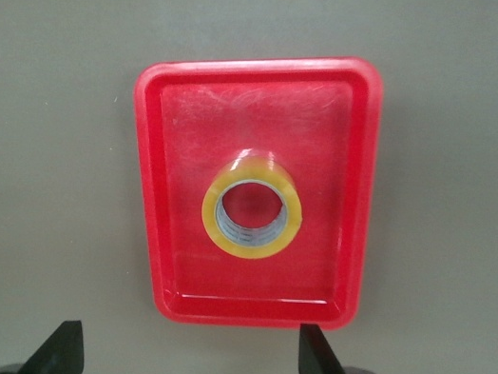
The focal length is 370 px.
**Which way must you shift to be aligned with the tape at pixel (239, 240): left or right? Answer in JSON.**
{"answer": "right"}

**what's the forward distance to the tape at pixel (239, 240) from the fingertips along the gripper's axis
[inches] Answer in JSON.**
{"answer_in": 10.8}

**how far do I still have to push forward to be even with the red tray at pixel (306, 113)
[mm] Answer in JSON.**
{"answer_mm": 270}

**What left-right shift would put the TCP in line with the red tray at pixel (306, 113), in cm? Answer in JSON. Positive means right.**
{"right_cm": 11.3}

